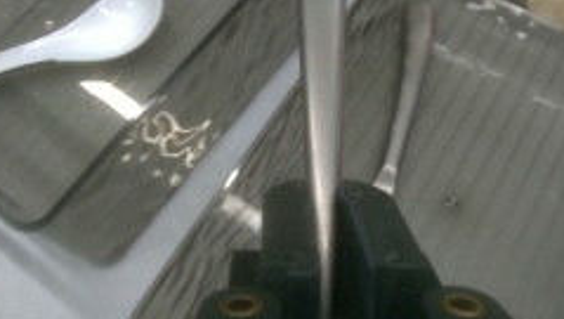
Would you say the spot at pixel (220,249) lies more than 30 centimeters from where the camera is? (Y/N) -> N
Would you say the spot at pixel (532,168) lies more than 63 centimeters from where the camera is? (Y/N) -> N
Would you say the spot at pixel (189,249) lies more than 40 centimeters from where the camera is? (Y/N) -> N
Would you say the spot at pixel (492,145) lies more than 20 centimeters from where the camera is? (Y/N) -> Y
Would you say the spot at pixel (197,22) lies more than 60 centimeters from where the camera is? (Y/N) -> N
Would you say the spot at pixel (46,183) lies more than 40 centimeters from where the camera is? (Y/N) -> N
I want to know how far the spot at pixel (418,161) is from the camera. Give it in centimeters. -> 26.4 centimeters
